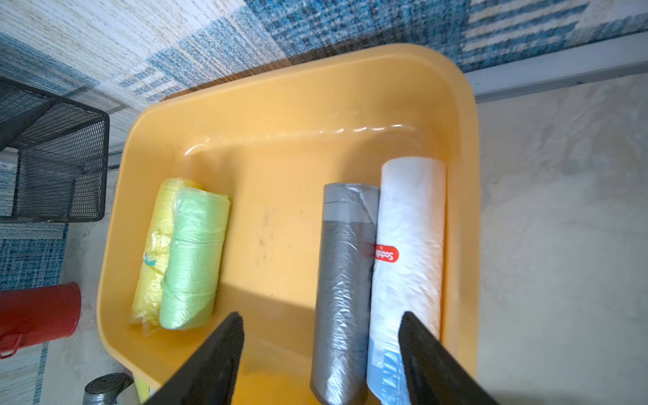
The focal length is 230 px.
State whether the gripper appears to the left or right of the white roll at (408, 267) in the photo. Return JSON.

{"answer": "left"}

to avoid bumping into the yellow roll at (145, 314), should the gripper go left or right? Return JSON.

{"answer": "right"}

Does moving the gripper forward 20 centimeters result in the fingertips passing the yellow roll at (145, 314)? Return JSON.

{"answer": true}

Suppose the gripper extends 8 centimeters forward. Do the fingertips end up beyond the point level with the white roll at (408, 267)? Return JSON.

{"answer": true}

